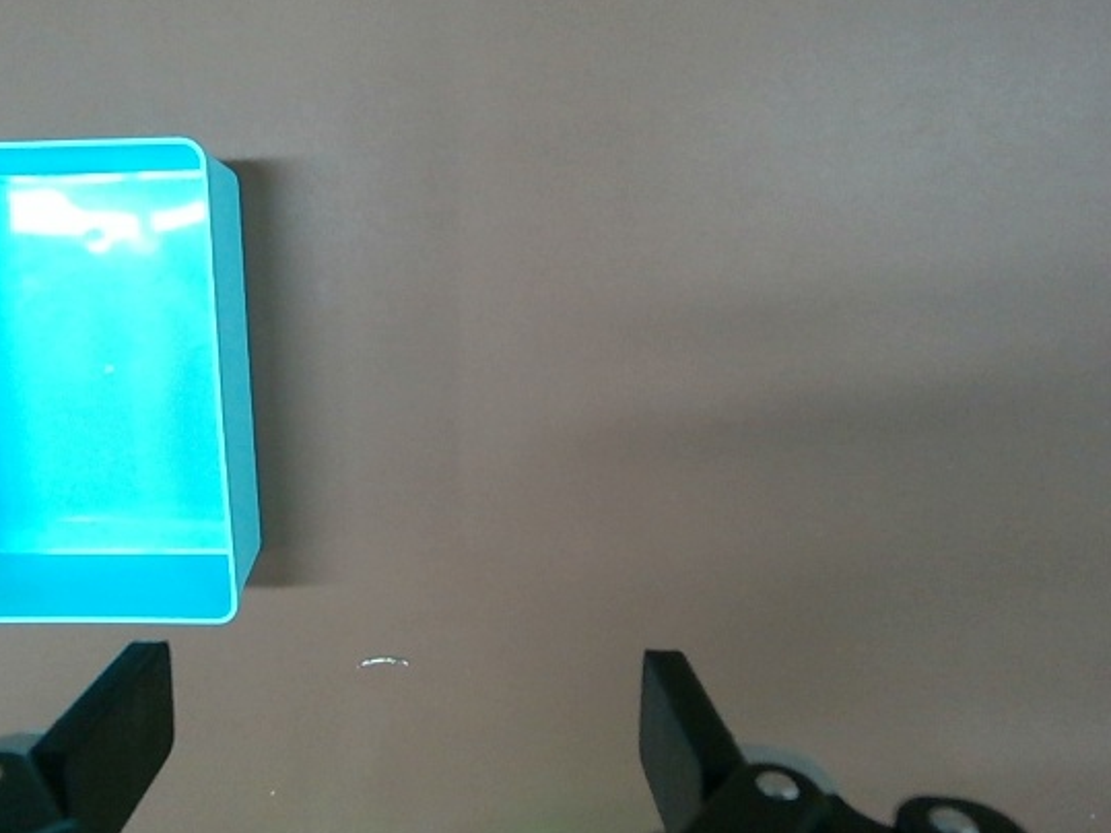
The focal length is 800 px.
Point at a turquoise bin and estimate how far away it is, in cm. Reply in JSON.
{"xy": [46, 291], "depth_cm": 60.6}
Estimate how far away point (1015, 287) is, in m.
0.59
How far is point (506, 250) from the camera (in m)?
0.59
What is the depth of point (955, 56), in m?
0.56
